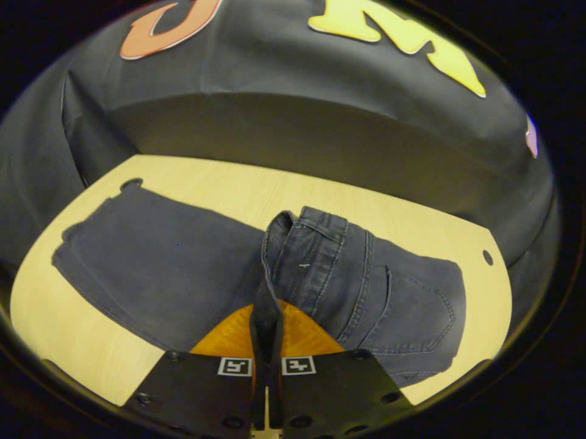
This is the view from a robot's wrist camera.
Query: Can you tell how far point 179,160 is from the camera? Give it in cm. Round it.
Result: Estimated at 38 centimetres.
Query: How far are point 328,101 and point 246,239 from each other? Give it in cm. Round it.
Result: The distance is about 27 centimetres.
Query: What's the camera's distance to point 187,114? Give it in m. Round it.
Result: That's 0.28 metres.
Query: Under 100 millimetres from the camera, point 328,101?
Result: No.
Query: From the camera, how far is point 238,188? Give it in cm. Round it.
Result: It's about 33 centimetres away.
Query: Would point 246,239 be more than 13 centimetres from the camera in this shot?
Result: Yes.
